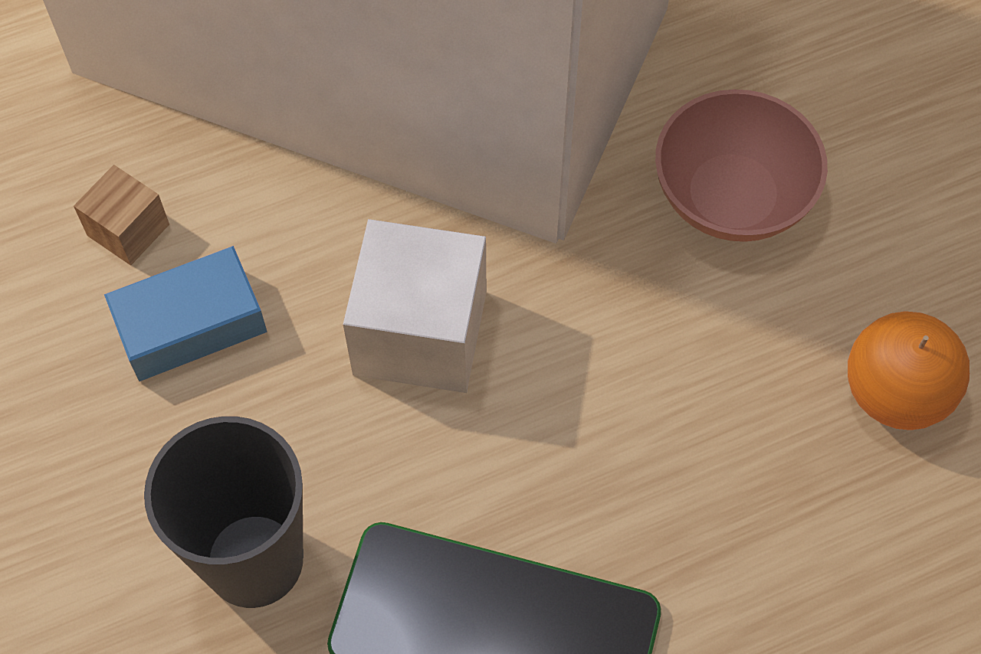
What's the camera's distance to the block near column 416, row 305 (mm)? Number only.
802
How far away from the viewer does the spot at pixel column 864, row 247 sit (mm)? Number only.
887
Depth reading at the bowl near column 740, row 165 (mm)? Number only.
906
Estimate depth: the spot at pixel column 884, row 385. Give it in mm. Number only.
799
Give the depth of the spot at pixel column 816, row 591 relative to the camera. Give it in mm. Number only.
799
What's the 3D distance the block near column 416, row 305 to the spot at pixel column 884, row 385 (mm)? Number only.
237
